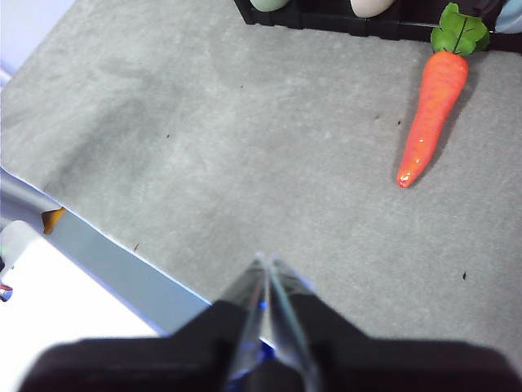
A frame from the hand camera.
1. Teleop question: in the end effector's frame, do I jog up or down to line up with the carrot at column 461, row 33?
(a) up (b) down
a
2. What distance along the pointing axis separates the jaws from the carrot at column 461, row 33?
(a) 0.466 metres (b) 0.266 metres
b
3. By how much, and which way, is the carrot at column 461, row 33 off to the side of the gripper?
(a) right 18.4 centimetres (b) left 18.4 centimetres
a
